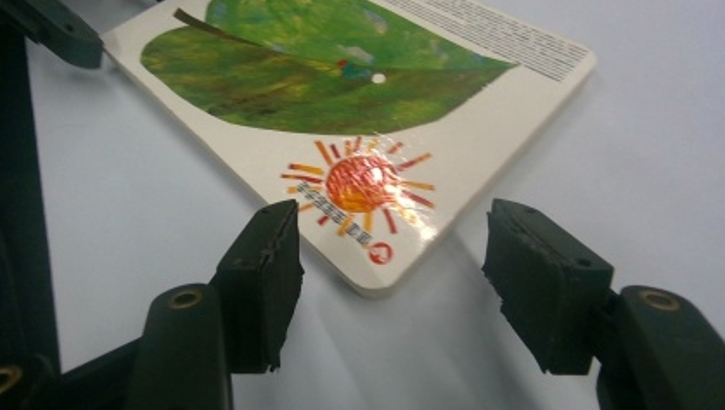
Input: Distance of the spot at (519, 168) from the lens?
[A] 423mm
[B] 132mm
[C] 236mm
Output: [B] 132mm
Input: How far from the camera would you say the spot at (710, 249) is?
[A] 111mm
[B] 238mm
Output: [A] 111mm
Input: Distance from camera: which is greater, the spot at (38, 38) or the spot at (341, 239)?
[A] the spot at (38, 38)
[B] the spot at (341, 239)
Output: [A] the spot at (38, 38)
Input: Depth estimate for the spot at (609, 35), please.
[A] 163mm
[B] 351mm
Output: [A] 163mm
